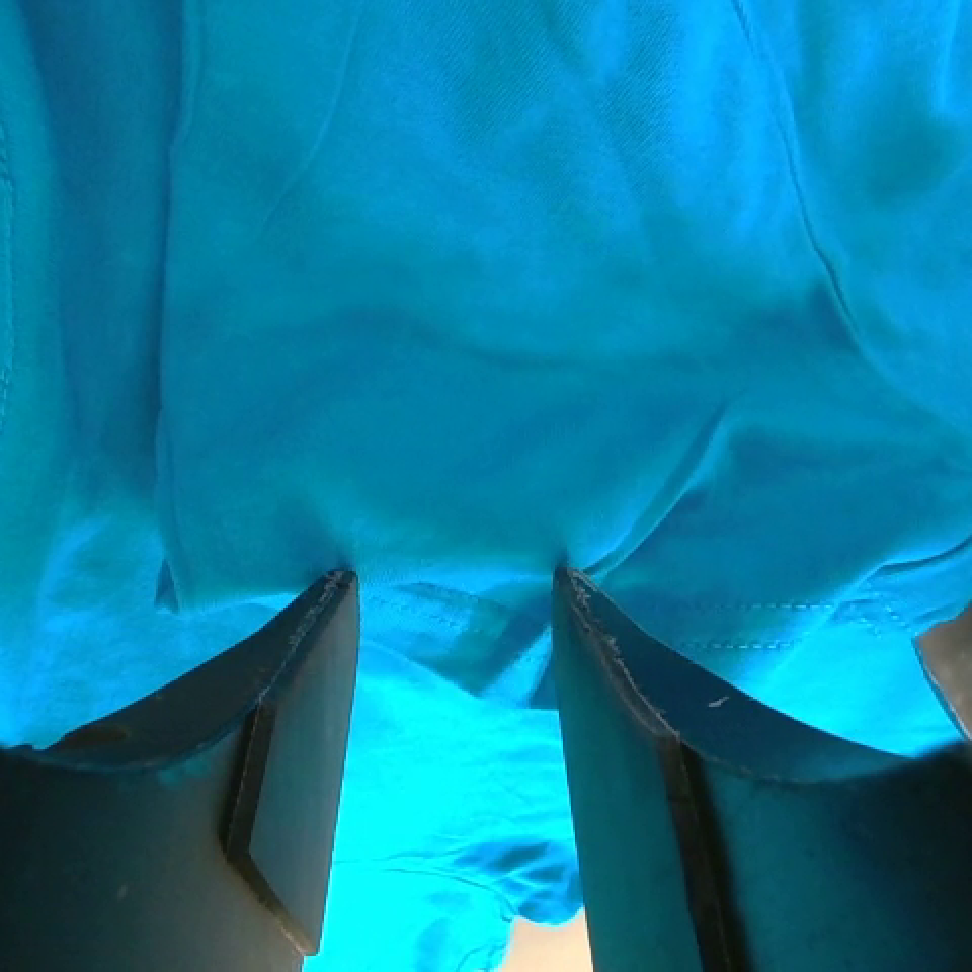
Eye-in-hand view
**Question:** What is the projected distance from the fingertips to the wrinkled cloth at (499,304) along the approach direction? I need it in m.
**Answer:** 0.046 m

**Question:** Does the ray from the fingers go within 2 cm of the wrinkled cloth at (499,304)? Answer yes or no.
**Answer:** No

